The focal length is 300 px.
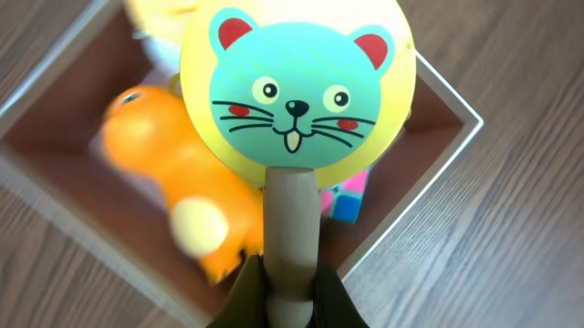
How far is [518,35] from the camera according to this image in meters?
0.256

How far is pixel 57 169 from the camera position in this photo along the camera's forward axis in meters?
0.174

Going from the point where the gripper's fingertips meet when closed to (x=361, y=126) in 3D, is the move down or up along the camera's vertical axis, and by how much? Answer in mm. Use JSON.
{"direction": "up", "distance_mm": 44}

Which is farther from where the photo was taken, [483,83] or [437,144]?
[483,83]

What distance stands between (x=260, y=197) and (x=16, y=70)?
0.728 feet

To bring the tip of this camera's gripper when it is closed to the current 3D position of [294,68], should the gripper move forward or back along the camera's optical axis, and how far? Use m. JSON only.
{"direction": "back", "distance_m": 0.021}

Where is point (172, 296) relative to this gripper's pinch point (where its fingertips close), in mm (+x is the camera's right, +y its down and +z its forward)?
(-65, 39, 67)

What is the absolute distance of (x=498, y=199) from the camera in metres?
0.266

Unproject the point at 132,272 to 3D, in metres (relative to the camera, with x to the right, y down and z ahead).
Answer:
(-0.086, 0.058, 0.158)

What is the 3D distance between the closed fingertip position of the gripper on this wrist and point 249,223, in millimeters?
93

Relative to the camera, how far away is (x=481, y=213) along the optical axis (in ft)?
0.875

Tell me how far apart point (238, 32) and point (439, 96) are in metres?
0.136

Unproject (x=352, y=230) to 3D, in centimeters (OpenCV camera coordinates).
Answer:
(3.8, 4.2, 19.1)

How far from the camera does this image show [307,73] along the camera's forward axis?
0.074 meters

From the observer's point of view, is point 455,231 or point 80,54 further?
point 455,231

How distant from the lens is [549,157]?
0.267 meters

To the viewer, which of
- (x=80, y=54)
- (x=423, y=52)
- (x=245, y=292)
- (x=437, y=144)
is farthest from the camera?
(x=423, y=52)

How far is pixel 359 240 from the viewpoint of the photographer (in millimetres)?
175

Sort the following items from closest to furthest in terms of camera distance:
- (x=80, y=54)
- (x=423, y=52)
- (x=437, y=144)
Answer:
1. (x=80, y=54)
2. (x=437, y=144)
3. (x=423, y=52)

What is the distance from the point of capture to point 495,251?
27.1 cm

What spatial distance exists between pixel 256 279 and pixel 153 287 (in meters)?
0.113

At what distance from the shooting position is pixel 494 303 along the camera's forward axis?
274mm

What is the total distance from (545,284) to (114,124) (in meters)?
0.384

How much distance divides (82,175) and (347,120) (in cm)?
18.8

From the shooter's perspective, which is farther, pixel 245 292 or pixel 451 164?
pixel 451 164

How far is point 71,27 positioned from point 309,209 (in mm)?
263

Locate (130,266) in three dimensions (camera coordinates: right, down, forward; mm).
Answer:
(-88, 55, 158)
